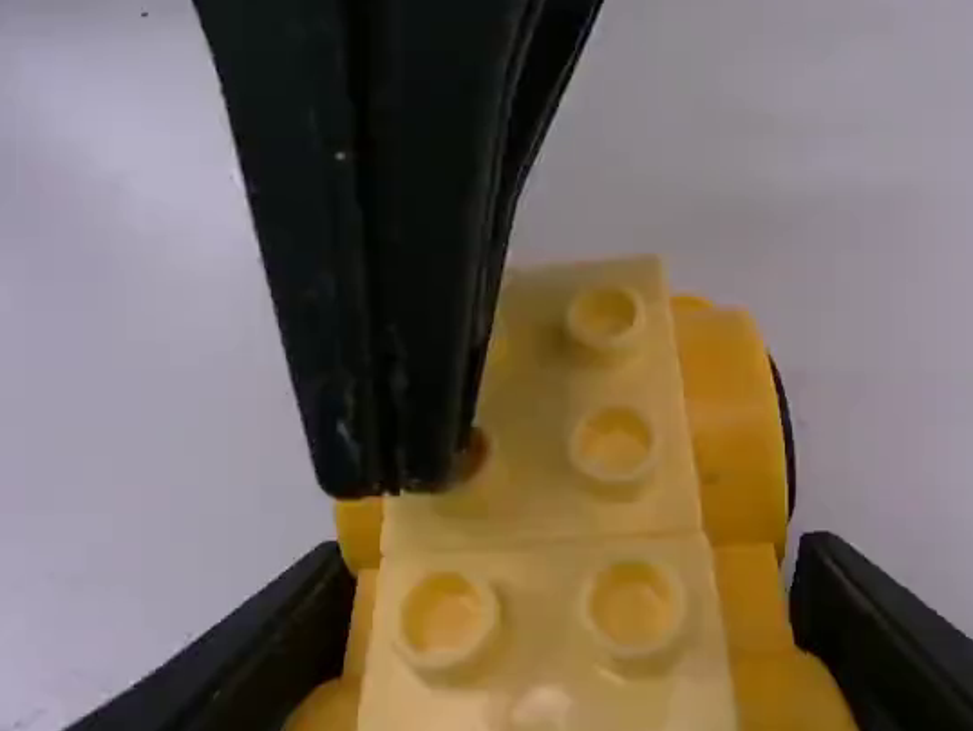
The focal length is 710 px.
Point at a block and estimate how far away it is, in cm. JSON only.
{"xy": [581, 641], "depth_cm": 6.2}
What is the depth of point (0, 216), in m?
0.173
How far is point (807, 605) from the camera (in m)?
0.090
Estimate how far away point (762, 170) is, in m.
0.154
